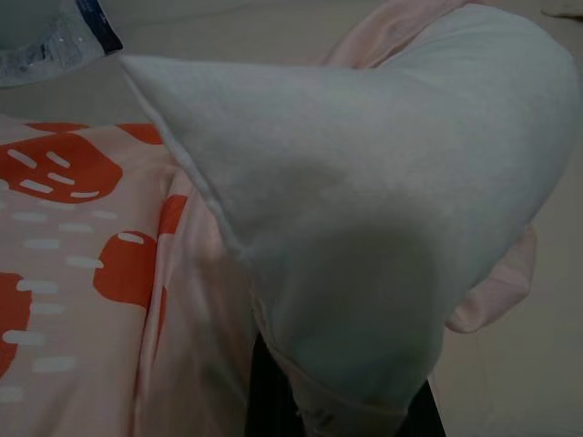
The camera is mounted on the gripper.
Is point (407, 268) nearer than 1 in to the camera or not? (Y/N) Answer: N
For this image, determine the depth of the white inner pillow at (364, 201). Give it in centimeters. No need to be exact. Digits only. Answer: 6
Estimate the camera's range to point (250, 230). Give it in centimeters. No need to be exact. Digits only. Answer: 6
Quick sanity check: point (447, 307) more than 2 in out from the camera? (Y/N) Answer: Y
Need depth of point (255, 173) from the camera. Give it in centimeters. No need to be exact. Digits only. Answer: 6
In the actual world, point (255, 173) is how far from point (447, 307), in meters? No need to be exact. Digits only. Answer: 0.04
